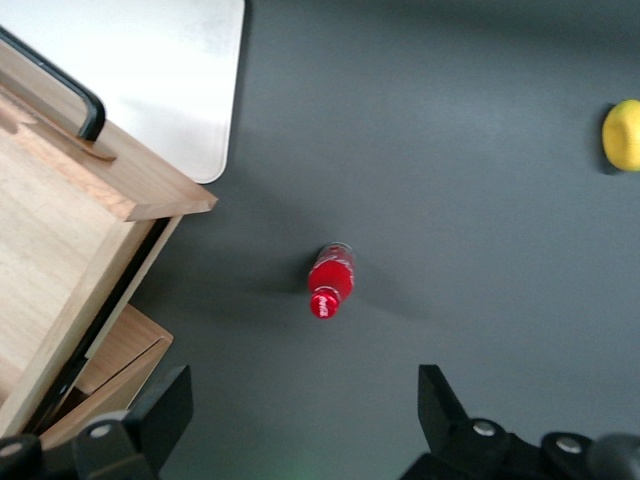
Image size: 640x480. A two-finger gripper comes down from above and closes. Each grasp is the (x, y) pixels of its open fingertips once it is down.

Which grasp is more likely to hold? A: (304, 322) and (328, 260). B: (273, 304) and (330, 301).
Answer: A

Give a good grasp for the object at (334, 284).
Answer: [[305, 284], [351, 296]]

